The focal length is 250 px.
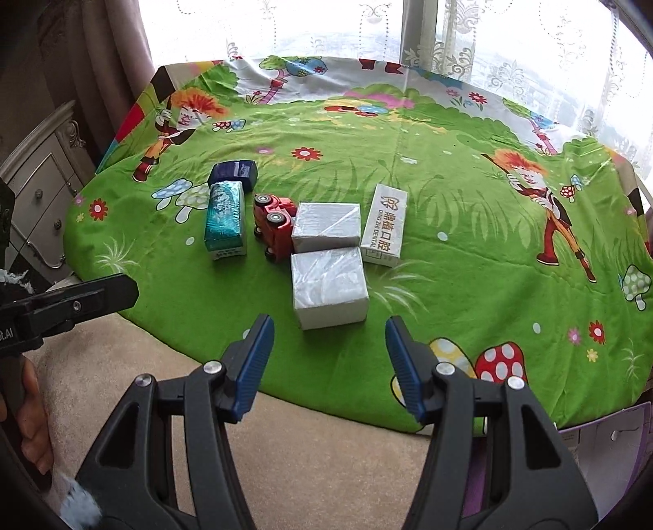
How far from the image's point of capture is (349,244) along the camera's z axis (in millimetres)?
160

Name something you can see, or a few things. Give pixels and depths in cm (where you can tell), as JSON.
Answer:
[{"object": "green cartoon cloth", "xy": [469, 253], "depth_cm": 19.8}, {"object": "white drawer cabinet", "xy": [37, 192]}, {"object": "red toy car", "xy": [274, 226], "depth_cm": 17.4}, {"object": "dark blue box", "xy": [234, 173], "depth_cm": 23.2}, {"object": "white dental box", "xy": [384, 224], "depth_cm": 19.6}, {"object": "purple-rimmed box", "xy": [604, 440]}]

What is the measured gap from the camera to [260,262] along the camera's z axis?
0.643ft

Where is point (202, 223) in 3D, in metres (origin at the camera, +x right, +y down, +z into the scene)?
(-0.125, -0.029, 0.222)

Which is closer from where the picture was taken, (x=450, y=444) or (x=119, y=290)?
(x=450, y=444)

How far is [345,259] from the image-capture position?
15.5 cm

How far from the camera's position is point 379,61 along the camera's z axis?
44.4cm

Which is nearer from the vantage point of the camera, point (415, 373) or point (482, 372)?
point (415, 373)

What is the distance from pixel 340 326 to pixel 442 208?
156mm

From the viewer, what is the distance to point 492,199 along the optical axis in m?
0.24

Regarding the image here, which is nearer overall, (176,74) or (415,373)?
(415,373)

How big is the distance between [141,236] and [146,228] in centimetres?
1.1

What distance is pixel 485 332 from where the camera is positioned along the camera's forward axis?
6.03 inches

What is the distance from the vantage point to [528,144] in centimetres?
34.3

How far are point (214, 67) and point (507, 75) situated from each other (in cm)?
66.1

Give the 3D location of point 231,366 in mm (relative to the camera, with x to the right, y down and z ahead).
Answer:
(-35, 40, 77)

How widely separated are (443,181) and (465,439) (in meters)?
0.27

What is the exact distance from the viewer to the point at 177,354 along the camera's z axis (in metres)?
0.15
